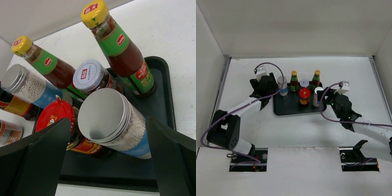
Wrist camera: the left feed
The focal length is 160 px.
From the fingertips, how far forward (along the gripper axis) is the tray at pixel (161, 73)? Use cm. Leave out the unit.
16.3

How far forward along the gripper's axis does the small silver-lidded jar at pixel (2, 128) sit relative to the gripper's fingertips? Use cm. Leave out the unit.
12.4

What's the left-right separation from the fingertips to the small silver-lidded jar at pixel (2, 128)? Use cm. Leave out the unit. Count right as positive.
-27.7

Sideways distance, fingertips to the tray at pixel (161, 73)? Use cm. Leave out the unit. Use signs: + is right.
10.3

